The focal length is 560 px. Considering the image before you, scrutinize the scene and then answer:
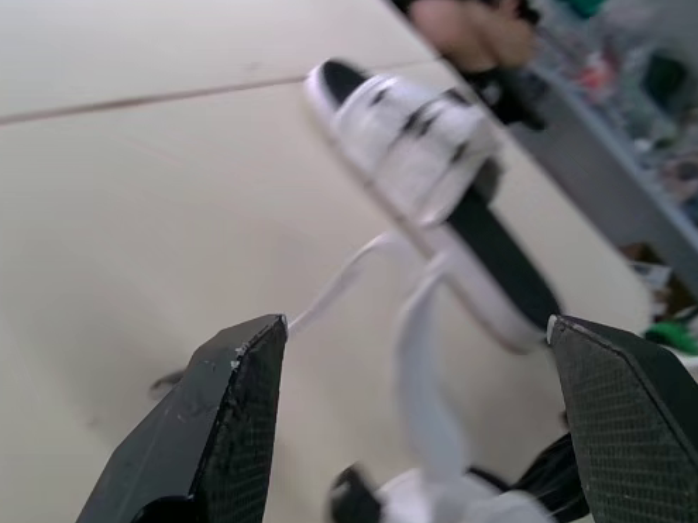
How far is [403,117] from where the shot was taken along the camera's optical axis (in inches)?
14.33

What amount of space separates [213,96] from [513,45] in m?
0.862

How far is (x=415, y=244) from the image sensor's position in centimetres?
37.8

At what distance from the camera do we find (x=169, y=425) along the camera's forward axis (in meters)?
0.066

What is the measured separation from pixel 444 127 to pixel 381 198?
0.063 metres

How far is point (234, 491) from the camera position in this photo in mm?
67

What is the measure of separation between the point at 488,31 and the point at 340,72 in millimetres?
693

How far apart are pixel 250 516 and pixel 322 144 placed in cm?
32.9

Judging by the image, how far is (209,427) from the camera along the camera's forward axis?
0.064m

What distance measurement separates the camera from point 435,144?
357 millimetres

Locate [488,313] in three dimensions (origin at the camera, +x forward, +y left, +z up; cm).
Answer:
(36.6, -9.3, -3.5)

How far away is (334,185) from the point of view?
36.2cm

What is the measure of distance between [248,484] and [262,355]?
0.063 ft

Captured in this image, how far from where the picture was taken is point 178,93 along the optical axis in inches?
12.55

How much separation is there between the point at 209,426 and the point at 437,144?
1.033 ft

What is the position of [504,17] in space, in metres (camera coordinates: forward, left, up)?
(1.017, -0.282, 0.442)

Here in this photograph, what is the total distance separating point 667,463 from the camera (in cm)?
6.2

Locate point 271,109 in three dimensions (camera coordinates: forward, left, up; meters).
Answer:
(0.369, 0.051, 0.099)
